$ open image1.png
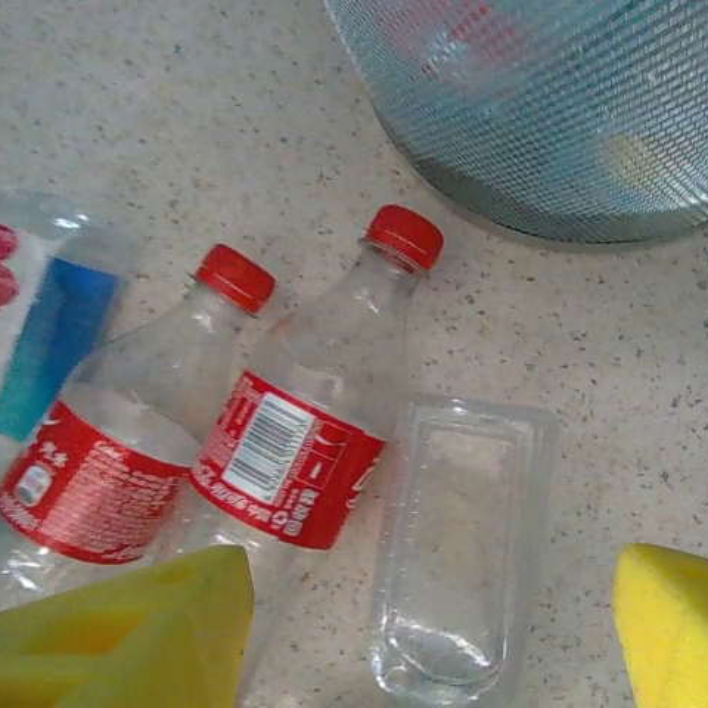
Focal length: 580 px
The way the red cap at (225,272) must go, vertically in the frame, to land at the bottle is down.
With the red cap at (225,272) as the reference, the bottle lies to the left in the picture.
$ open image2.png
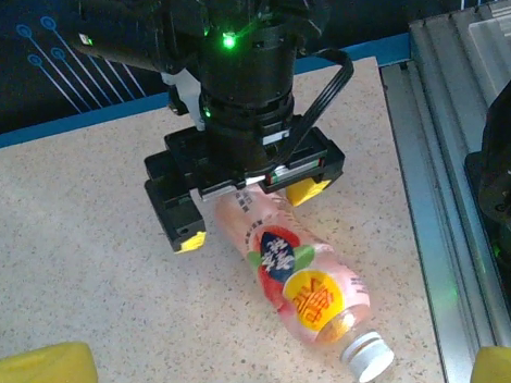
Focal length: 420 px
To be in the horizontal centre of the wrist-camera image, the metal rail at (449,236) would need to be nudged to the left.
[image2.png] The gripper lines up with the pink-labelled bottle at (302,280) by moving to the right.
